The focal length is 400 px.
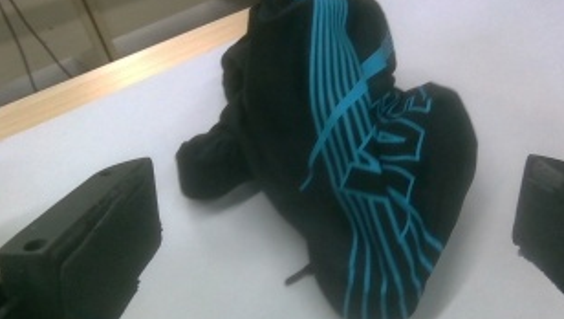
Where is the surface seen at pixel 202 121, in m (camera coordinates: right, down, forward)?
(-0.065, -0.031, 0.330)

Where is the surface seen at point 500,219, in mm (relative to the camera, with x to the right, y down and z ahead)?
(130, 35, 232)

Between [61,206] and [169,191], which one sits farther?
[169,191]

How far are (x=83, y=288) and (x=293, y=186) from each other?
0.153 m

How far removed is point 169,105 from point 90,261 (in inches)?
11.68

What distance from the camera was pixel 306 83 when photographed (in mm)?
192

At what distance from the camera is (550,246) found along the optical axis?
0.081 m

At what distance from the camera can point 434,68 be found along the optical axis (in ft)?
1.151

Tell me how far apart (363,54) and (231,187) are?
120 mm

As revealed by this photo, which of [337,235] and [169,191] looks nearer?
[337,235]

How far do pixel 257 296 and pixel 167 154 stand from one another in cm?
13.9

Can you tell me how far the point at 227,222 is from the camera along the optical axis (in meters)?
0.253

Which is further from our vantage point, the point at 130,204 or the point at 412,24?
the point at 412,24

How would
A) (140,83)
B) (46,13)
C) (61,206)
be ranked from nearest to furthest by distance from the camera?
(61,206), (140,83), (46,13)

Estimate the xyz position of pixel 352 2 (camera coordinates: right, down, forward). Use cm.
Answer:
(3.9, -8.7, 21.8)

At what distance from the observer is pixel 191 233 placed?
250mm

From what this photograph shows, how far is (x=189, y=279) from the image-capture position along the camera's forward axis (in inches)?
8.94

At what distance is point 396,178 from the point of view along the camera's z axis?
18.7 cm

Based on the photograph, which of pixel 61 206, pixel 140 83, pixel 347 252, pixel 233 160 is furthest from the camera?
pixel 140 83

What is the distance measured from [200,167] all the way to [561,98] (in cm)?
28.3

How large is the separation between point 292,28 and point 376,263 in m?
0.120

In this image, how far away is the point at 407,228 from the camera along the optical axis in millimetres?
174

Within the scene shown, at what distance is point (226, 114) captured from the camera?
0.256m
